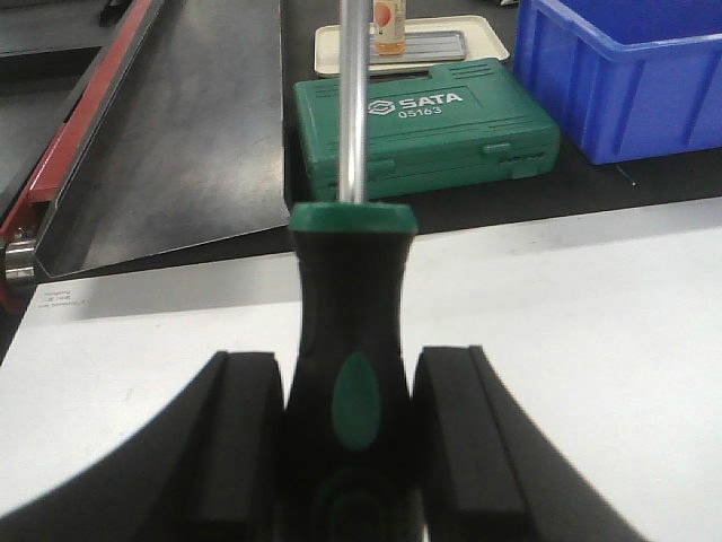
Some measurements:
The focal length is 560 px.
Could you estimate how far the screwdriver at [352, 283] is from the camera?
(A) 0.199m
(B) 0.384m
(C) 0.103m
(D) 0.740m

C

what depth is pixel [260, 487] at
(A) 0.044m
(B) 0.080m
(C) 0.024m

B

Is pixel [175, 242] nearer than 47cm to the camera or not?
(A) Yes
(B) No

B

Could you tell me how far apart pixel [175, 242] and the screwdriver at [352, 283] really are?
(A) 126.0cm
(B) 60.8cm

B

